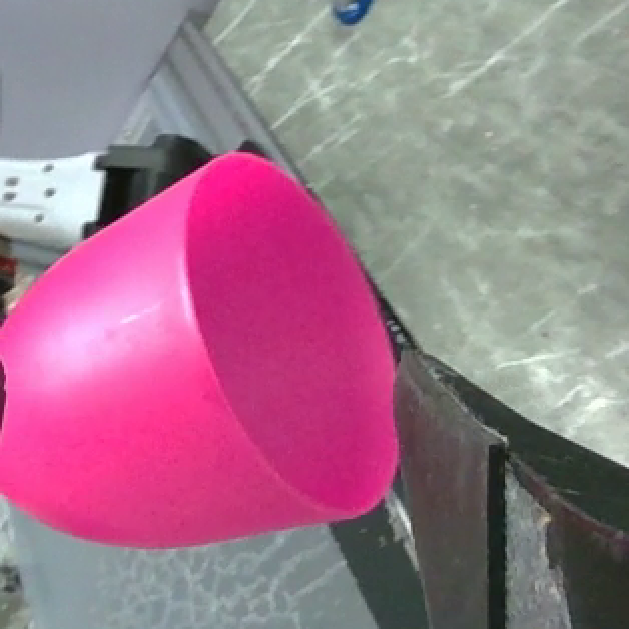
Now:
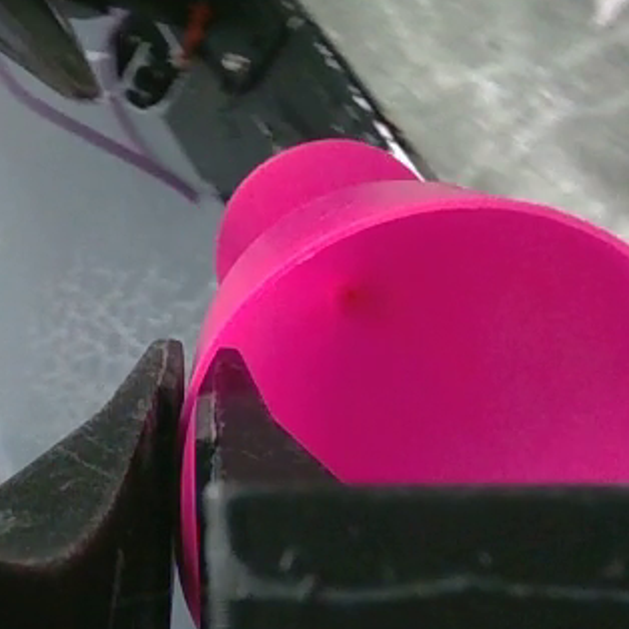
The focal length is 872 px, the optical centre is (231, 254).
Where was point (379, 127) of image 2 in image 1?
hidden
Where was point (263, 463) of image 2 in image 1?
on the gripper
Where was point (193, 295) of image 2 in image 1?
[259, 547]
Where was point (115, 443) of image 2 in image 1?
on the gripper
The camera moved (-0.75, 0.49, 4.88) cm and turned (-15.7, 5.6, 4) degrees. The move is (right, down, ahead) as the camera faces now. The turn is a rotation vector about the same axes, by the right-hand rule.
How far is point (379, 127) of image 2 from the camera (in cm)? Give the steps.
Same point in image 1: hidden, so can't triangulate
Estimated depth ≈ 46.4 cm
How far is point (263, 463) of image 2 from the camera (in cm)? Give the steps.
Same point in image 1: it moves with the camera, so can't triangulate
Estimated depth ≈ 9.0 cm
